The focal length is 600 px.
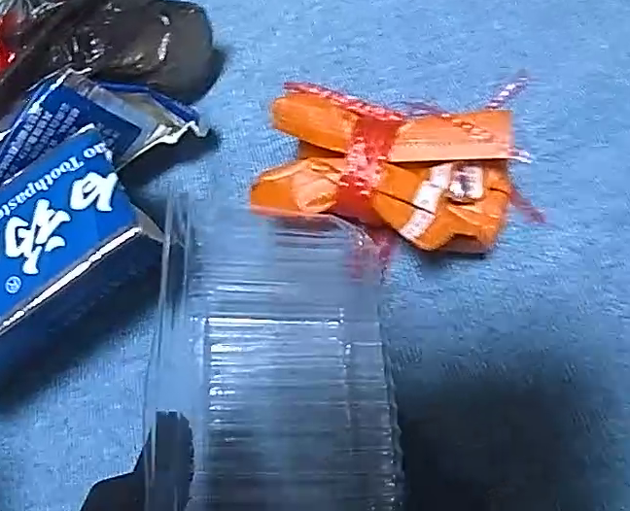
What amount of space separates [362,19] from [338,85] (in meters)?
0.04

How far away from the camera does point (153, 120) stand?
18.6cm

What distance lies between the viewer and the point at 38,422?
169 millimetres

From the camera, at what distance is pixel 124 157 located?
190 mm

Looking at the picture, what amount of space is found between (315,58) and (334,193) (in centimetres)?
9.0

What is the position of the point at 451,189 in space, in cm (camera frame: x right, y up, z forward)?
(3.5, 1.7, 15.1)

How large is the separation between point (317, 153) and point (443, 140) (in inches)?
1.52

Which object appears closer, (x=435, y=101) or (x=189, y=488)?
(x=189, y=488)

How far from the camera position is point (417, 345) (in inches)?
5.81

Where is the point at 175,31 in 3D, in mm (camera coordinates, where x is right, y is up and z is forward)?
(-50, 83, 206)

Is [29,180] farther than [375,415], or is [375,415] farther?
[29,180]

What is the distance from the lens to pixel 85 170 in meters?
0.14

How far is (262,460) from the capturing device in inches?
3.52

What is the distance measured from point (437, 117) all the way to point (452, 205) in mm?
26

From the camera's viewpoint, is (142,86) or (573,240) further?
(142,86)

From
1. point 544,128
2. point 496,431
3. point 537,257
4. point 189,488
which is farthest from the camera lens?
point 544,128

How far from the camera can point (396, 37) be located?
0.713ft

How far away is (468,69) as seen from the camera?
19.6 cm

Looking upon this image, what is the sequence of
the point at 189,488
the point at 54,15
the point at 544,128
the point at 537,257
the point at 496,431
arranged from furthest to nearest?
the point at 54,15 → the point at 544,128 → the point at 537,257 → the point at 496,431 → the point at 189,488

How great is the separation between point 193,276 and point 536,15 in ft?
0.56

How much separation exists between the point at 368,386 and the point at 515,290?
0.06m

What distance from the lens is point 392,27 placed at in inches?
8.72

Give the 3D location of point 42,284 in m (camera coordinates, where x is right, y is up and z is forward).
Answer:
(-0.064, -0.007, 0.130)
